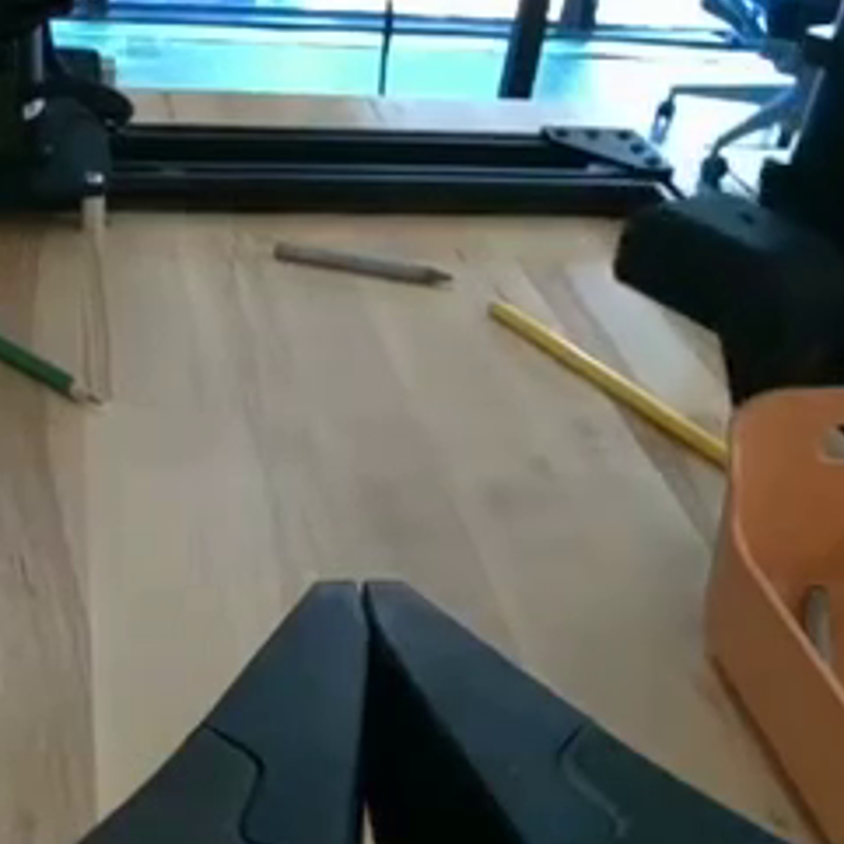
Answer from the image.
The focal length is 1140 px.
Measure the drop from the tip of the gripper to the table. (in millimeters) 184
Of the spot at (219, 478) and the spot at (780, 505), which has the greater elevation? spot at (780, 505)
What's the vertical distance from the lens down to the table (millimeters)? 262
